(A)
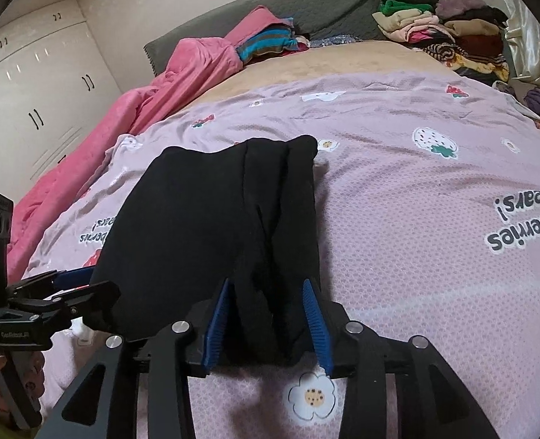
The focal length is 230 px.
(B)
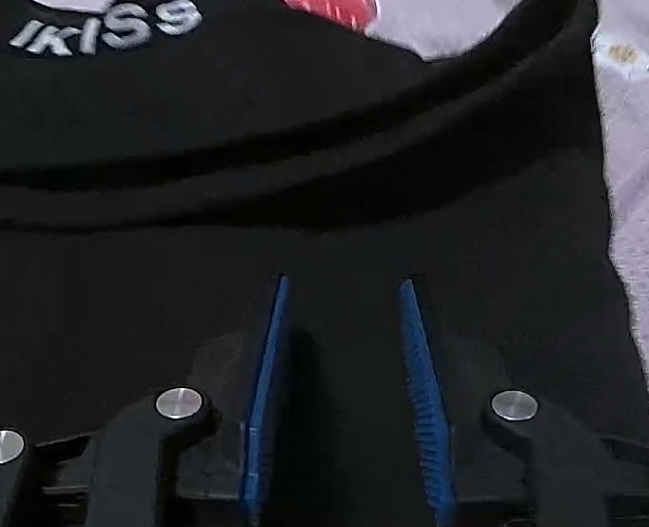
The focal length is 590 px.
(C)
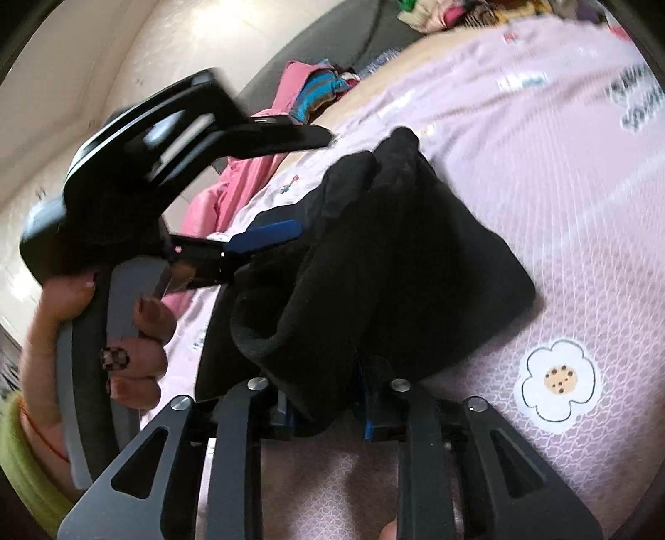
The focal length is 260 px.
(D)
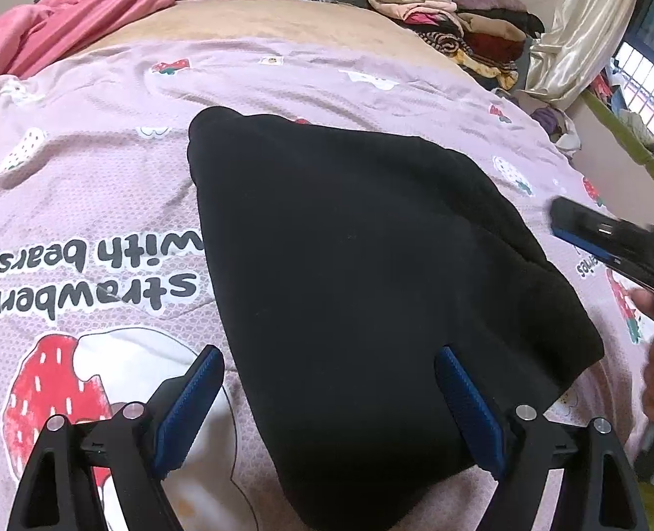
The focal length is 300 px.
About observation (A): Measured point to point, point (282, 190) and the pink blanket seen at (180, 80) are 1049 millimetres apart.
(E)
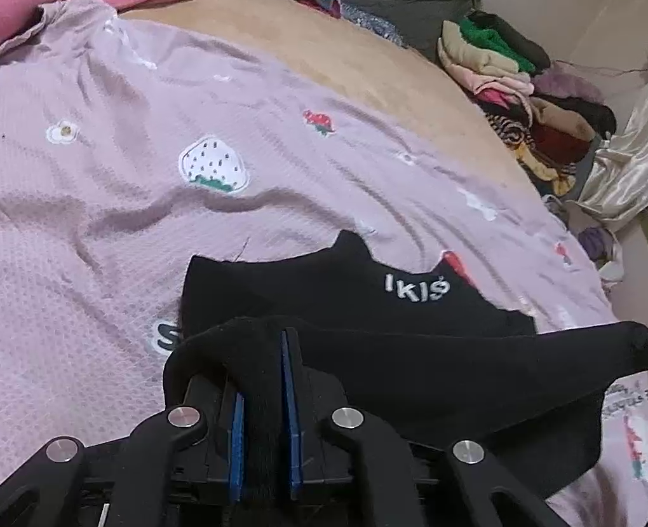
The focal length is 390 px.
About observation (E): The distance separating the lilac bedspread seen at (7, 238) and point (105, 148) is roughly 131 millimetres.
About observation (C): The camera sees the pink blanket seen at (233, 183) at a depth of 1043 millimetres.
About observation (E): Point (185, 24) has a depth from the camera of 610 millimetres.
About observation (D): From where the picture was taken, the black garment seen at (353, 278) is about 134 millimetres away.
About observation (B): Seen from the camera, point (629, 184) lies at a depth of 186 millimetres.
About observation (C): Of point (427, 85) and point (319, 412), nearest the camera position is point (319, 412).
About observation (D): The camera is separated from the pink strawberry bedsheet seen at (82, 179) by 172 millimetres.
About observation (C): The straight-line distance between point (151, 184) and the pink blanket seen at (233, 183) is 1079 millimetres.
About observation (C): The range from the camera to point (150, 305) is 88 millimetres.
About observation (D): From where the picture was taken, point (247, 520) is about 97 millimetres away.
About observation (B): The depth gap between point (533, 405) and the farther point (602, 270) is 71 millimetres.
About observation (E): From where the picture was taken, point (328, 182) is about 405 millimetres away.
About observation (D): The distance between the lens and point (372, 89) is 372 millimetres.
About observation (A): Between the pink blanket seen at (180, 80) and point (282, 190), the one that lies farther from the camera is the pink blanket seen at (180, 80).
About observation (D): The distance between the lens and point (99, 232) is 157 millimetres.
